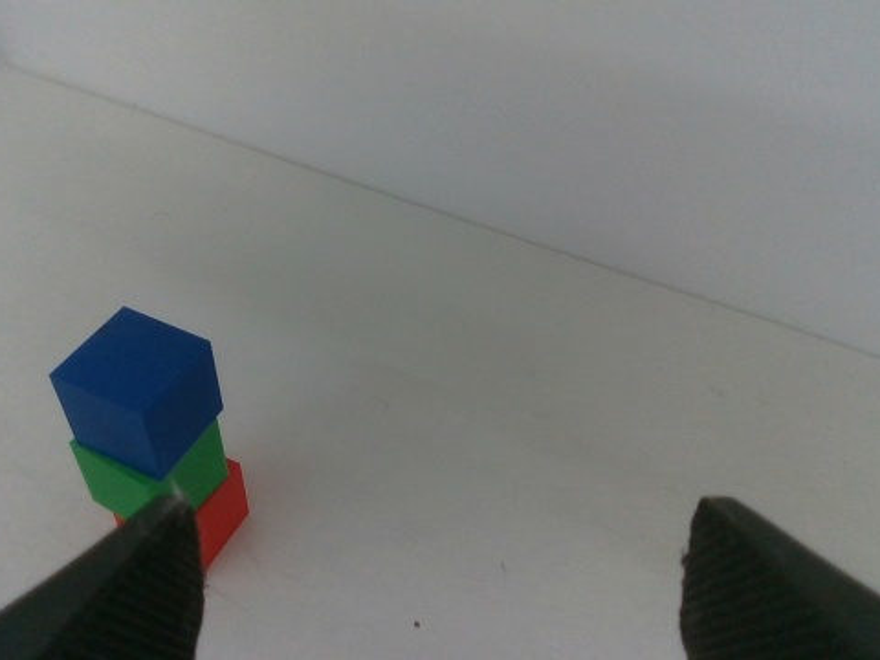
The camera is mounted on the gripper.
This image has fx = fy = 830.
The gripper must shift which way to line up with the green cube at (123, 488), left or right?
left
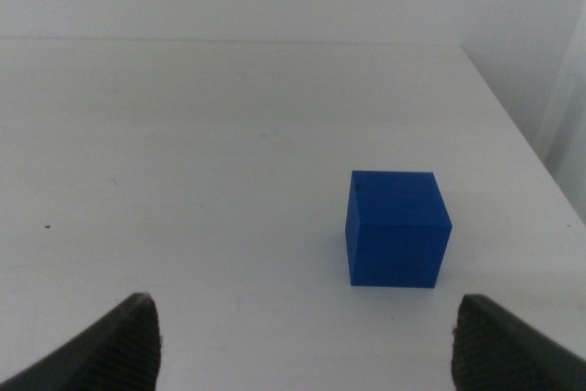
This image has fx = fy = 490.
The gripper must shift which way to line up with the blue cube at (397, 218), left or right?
right
